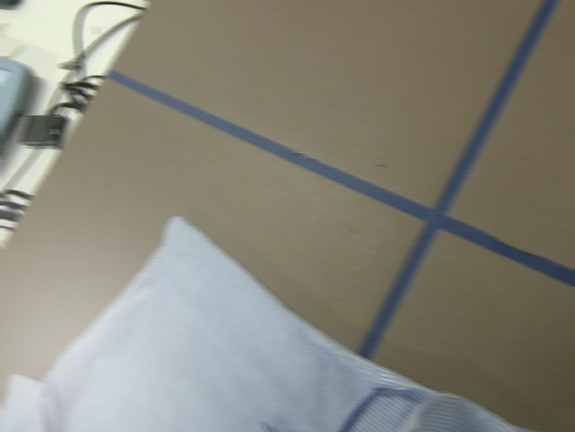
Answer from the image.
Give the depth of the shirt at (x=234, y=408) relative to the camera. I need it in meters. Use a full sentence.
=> Seen from the camera, the shirt at (x=234, y=408) lies at a depth of 0.374 m.
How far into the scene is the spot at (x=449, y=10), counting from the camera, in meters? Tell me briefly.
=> The depth at the spot at (x=449, y=10) is 0.406 m.
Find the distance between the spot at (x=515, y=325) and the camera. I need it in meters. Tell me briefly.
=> The spot at (x=515, y=325) is at a depth of 0.312 m.
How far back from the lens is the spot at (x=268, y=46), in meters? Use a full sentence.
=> The estimated depth of the spot at (x=268, y=46) from the camera is 0.480 m.
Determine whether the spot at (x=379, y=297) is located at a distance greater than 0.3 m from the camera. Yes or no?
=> Yes.
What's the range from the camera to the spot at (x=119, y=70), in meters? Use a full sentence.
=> From the lens, the spot at (x=119, y=70) is about 0.563 m away.
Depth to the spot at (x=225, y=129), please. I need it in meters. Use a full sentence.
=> The estimated depth of the spot at (x=225, y=129) from the camera is 0.471 m.
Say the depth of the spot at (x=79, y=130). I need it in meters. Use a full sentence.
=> Relative to the camera, the spot at (x=79, y=130) sits at a depth of 0.561 m.
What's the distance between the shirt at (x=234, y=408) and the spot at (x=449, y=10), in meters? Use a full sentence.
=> The real-world distance between the shirt at (x=234, y=408) and the spot at (x=449, y=10) is approximately 0.348 m.
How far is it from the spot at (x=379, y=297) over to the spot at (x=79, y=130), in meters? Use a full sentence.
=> Measured in 3D, the distance from the spot at (x=379, y=297) to the spot at (x=79, y=130) is 0.381 m.
